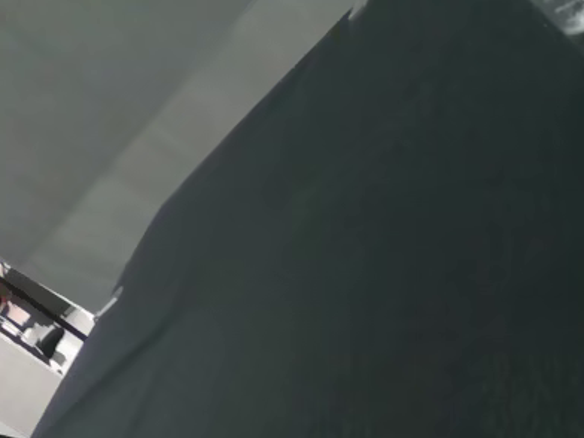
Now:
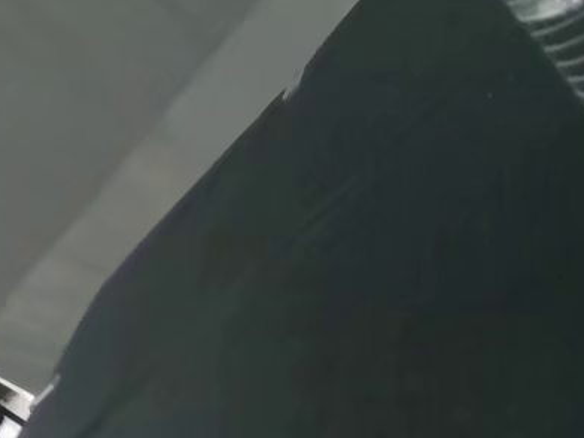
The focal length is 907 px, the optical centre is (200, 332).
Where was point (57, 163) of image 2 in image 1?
[119, 77]
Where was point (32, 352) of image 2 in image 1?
[92, 267]
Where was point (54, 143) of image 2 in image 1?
[116, 57]
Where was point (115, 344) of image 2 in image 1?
[176, 260]
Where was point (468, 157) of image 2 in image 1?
[519, 83]
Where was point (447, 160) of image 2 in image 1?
[500, 86]
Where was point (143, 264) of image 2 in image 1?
[204, 182]
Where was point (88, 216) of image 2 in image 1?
[149, 132]
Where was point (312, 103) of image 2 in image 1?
[375, 23]
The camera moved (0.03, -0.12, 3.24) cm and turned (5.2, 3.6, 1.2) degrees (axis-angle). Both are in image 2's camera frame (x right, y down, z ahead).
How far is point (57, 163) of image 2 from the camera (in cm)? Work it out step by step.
In image 1: (119, 77)
Lens distortion: small
Corrected for the turn = (119, 77) rotated by (-5.2, -3.6, -1.2) degrees = (59, 165)
Parallax in x = 59 - 57 = 2 px, too small to triangulate
Depth by eye: about 197.3 cm
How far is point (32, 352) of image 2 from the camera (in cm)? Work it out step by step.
In image 1: (92, 267)
Lens distortion: small
Corrected for the turn = (92, 267) rotated by (-5.2, -3.6, -1.2) degrees = (33, 352)
Parallax in x = 33 - 32 = 1 px, too small to triangulate
Depth by eye: about 243.5 cm
